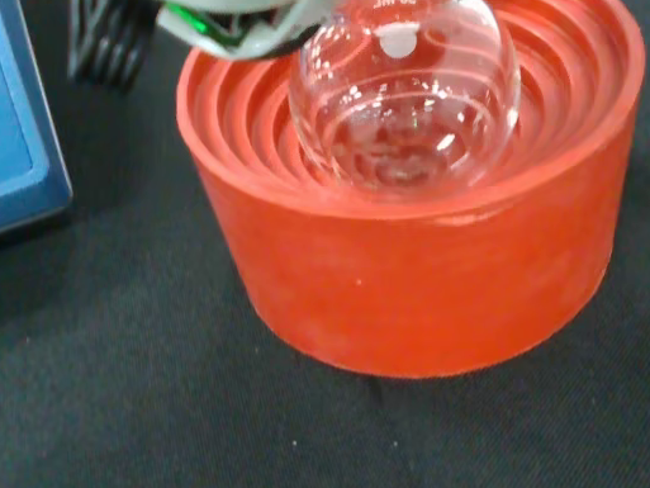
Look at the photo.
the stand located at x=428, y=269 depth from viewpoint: 13.7 centimeters
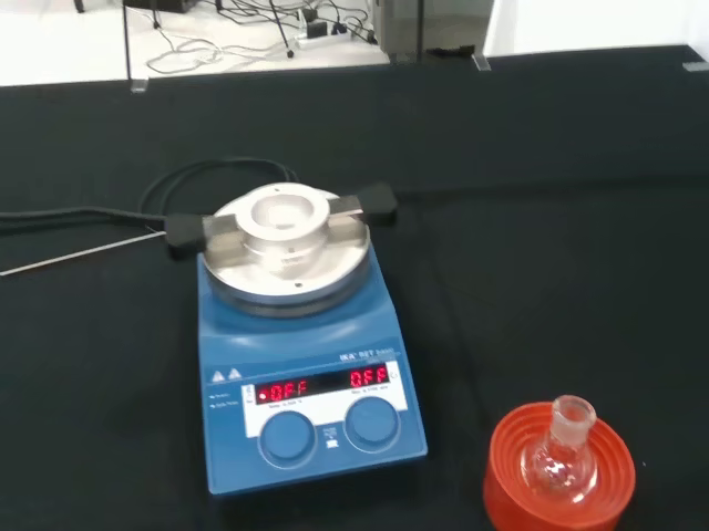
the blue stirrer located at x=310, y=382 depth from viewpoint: 51.0 centimeters
